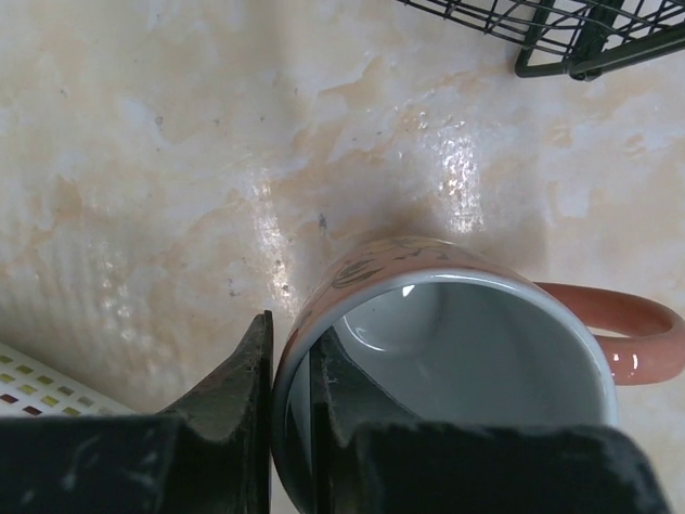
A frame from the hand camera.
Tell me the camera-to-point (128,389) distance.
227mm
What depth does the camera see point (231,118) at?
196mm
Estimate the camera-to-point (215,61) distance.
191mm
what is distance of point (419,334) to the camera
194mm
